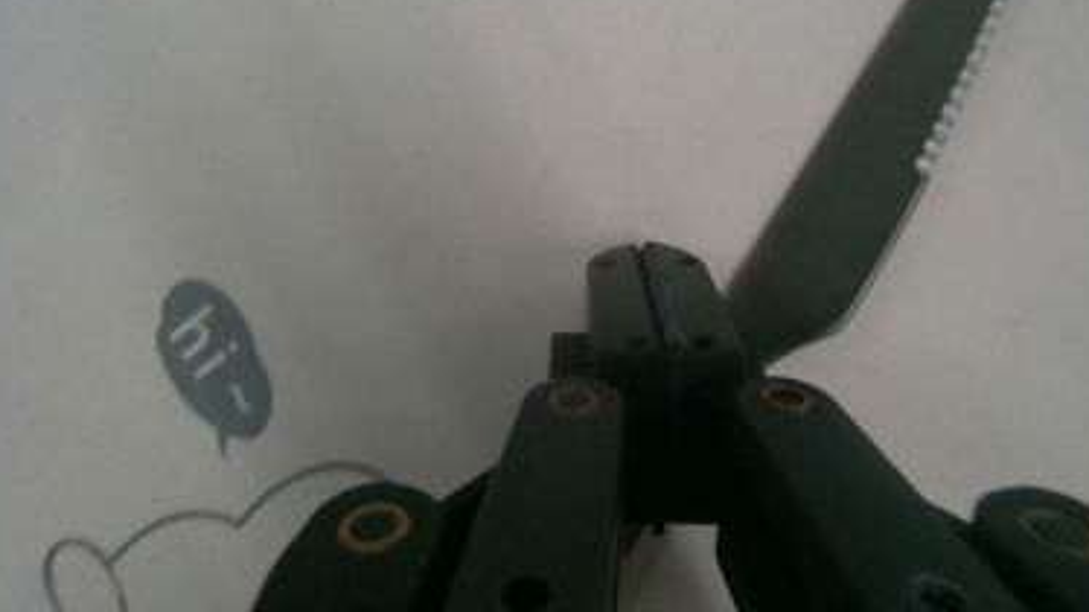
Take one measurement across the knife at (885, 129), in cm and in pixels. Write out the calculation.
Physical size ≈ 1.8 cm
Edges: (843, 104), (935, 160)
Size in pixels = √((935 - 843)² + (160 - 104)²) = 108 px
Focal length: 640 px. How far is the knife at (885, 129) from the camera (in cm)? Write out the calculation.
Depth = focal length × physical size / size in pixels = 640 × 1.8 / 108 = 10.7 cm
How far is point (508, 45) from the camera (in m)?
0.115
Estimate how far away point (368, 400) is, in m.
0.116
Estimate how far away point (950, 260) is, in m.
0.107
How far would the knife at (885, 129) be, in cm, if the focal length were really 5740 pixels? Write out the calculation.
Depth = focal length × physical size / size in pixels = 5740 × 1.8 / 108 = 95.7 cm
